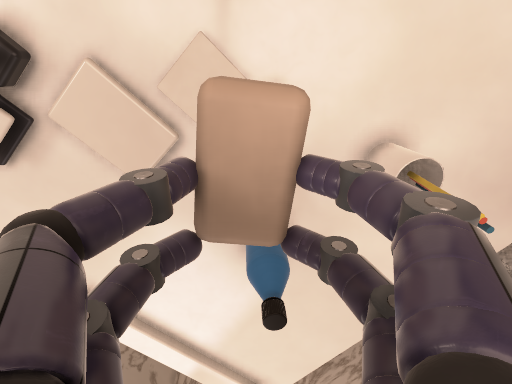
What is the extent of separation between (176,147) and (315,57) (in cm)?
24.9

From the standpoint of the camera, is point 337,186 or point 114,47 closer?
point 337,186

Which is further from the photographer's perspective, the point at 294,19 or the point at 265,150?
the point at 294,19

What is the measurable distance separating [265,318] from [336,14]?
1.332ft

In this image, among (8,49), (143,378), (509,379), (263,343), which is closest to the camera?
(509,379)

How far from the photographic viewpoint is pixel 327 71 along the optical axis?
392 millimetres

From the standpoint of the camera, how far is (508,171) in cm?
47.4

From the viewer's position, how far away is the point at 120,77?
0.382 meters

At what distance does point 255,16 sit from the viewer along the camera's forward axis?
1.178ft

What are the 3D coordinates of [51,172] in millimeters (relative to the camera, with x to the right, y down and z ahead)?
(-333, -32, 435)

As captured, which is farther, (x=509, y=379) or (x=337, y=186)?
(x=337, y=186)

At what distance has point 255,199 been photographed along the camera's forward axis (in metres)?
0.139

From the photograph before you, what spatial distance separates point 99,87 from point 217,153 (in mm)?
341

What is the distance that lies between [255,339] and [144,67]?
59.8 cm

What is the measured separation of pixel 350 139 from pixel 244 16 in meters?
0.240

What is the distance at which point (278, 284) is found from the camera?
1.174ft

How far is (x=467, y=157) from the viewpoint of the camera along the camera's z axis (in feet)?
1.506

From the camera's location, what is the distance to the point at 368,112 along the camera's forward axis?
0.419m

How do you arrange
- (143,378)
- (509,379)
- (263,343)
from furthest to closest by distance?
1. (143,378)
2. (263,343)
3. (509,379)

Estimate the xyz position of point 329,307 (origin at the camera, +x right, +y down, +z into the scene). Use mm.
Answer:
(163, 257, 593)

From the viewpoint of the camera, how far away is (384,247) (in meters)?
0.531

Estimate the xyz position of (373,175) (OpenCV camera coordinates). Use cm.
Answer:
(4.8, -0.7, 10.9)

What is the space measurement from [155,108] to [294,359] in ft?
2.131
